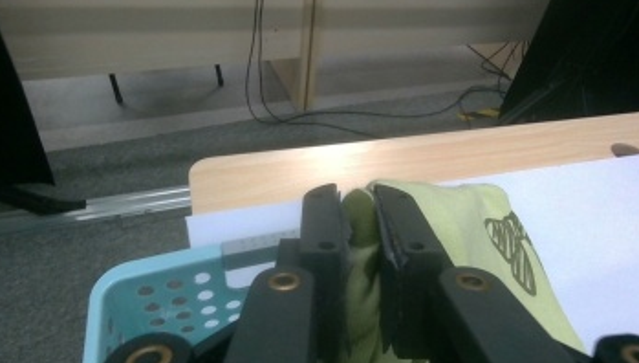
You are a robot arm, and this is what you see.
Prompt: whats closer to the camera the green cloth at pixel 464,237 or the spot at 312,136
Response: The green cloth at pixel 464,237.

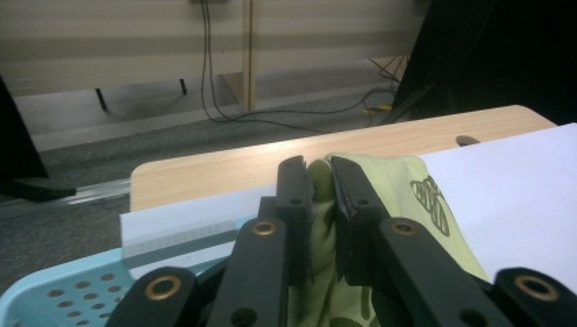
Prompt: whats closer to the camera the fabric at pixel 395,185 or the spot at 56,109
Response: The fabric at pixel 395,185.

